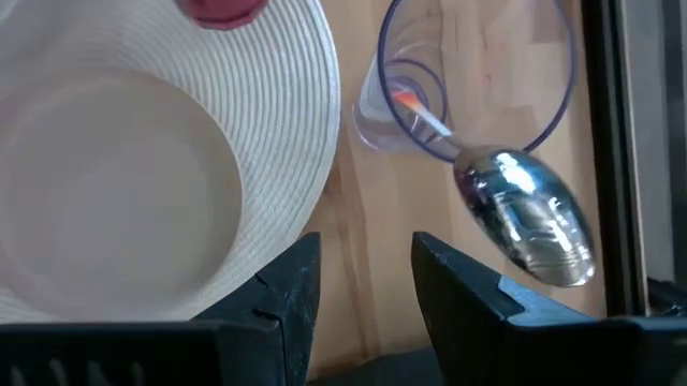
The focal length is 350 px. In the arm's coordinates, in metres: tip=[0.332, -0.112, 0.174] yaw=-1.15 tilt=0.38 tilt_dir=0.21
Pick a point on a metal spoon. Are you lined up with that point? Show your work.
Metal spoon: at (525, 219)
Where the gripper would land: (338, 218)
Offset right in the picture ≈ 0.052 m
Offset up in the picture ≈ 0.010 m
Picture right, in the arm's axes = (cos(yaw), sin(yaw)) = (cos(-1.15), sin(-1.15)) = (0.408, -0.913)
Picture up, in the arm's axes = (-sin(yaw), cos(yaw)) = (0.913, 0.408)
Move = offset right · picture right + offset up · picture up = 0.052 · (0.408, -0.913) + 0.010 · (0.913, 0.408) = (0.030, -0.043) m
Goal = tip + move = (0.332, -0.112) + (0.030, -0.043) = (0.362, -0.155) m
Length of the move = √(0.030² + (-0.043)²) = 0.052 m
Lined up (within 0.02 m)? 0.052 ≥ 0.02, so no
